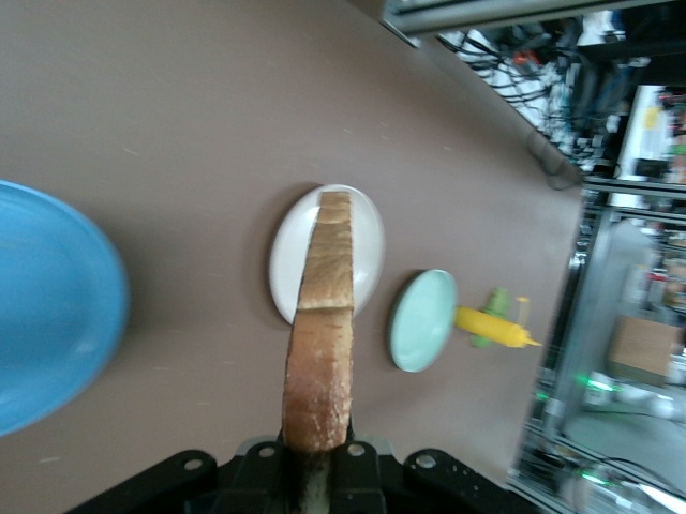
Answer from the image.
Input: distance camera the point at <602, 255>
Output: 202.3cm
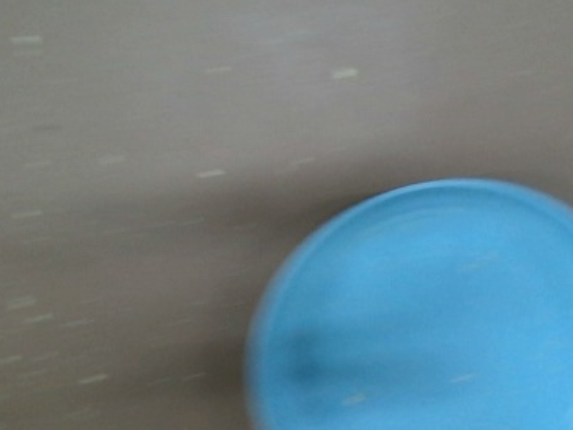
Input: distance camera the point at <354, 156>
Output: 30.6cm
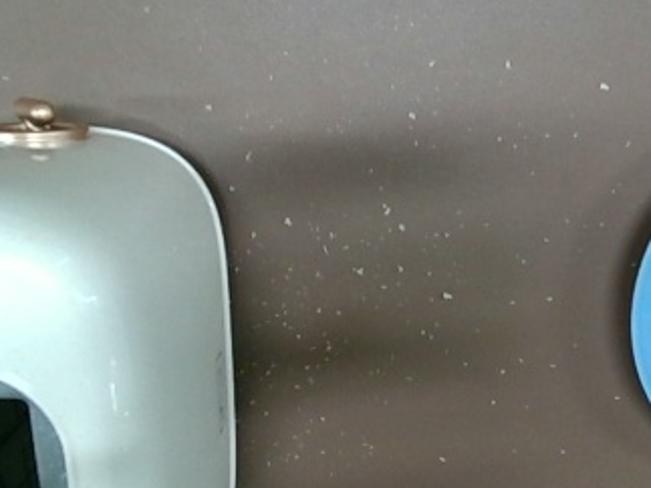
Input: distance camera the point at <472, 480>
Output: 41.8cm
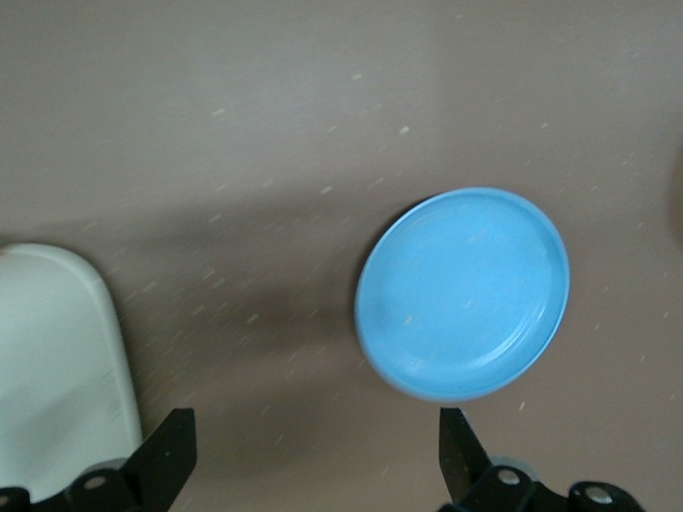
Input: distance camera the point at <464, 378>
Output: 39.9cm
